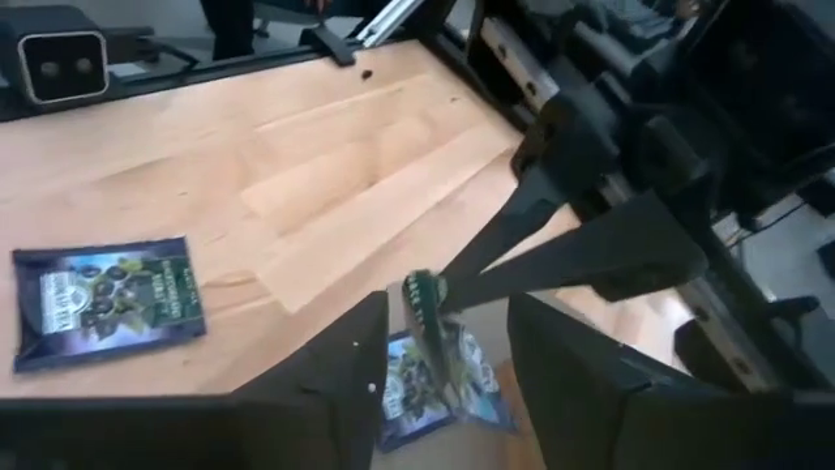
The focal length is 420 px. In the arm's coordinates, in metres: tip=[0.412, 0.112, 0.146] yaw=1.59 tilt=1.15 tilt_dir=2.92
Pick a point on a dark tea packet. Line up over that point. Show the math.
Dark tea packet: pixel (108, 299)
Going straight down, the gripper lands at: (288, 456)
Offset right in the image ≈ -0.105 m
Offset up in the image ≈ 0.058 m
Image right, in the arm's axes = (cos(yaw), sin(yaw)) = (cos(1.59), sin(1.59)) = (-0.019, 1.000)
Image up, in the arm's axes = (-sin(yaw), cos(yaw)) = (-1.000, -0.019)
Move = offset right × image right + offset up × image up = -0.105 × (-0.019, 1.000) + 0.058 × (-1.000, -0.019) = (-0.056, -0.106) m
New position = tip + move = (0.412, 0.112) + (-0.056, -0.106) = (0.356, 0.006) m
Distance to move = √((-0.056)² + (-0.106)²) = 0.120 m
Already lined up (within 0.02 m)? 0.120 ≥ 0.02, so no
